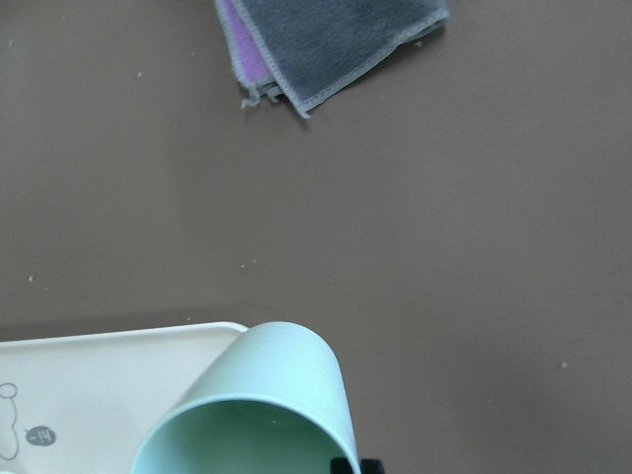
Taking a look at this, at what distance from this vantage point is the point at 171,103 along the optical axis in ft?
1.017

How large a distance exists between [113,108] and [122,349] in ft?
0.564

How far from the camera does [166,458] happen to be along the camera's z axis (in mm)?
171

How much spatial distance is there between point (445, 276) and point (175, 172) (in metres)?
0.192

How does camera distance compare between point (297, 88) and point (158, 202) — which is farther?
point (158, 202)

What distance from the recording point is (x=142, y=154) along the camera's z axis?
318 mm

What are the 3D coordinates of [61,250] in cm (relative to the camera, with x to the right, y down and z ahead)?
(-18.9, 1.1, 33.8)

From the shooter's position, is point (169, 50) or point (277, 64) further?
point (169, 50)

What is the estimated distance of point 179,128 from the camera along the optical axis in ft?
1.018

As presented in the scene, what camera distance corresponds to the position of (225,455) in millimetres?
199

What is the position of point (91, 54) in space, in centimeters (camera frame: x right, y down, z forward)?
(-15.9, -12.7, 32.0)

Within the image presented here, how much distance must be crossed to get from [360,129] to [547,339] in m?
0.168

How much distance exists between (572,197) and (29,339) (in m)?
0.391

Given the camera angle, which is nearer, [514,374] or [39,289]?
[514,374]

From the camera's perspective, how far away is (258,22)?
28.2 centimetres

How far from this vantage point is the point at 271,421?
0.222 metres

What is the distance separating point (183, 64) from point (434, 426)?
11.29 inches

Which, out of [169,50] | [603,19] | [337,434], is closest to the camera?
[337,434]

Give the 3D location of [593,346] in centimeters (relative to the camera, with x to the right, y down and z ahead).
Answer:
(16.0, 6.4, 26.4)

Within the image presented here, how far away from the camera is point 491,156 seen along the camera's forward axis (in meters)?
0.269

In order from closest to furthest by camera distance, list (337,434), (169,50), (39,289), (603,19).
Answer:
(337,434) < (603,19) < (169,50) < (39,289)

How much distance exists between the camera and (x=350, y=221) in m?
0.290

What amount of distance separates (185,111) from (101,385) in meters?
0.209
